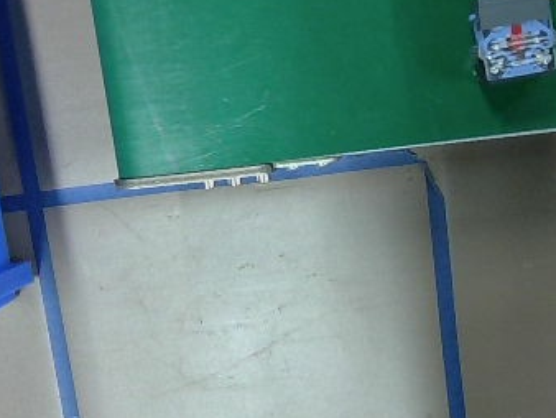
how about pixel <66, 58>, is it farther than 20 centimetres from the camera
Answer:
yep
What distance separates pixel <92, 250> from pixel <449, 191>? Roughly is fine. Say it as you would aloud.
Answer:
twenty-two centimetres
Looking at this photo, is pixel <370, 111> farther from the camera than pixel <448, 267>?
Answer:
nope
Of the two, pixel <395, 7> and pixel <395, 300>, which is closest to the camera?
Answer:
pixel <395, 7>
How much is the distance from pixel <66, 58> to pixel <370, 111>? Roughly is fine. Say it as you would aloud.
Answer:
nineteen centimetres
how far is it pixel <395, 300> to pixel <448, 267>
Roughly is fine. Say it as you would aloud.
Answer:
four centimetres
